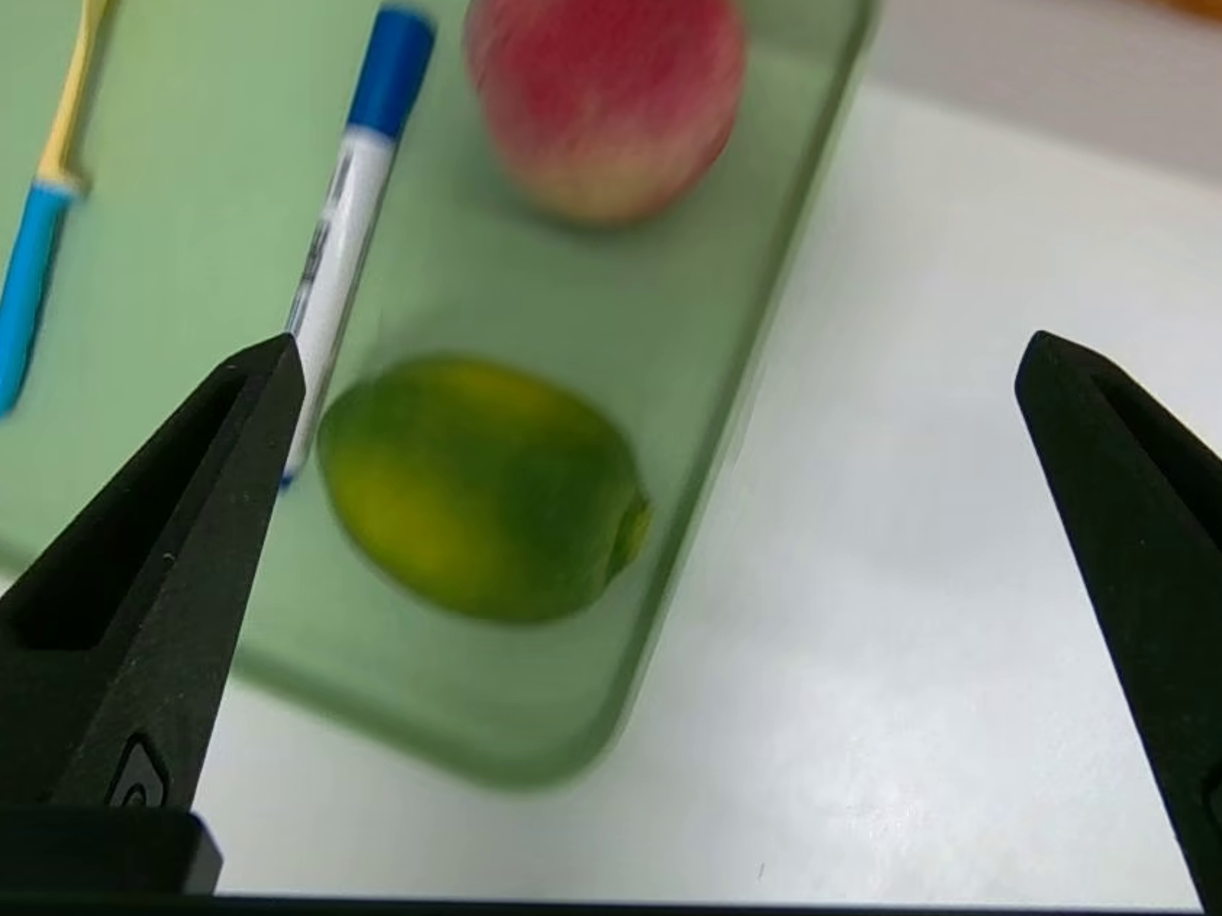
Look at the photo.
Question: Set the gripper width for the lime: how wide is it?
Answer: 8.5 cm

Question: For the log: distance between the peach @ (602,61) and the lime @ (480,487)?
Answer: 9.9 cm

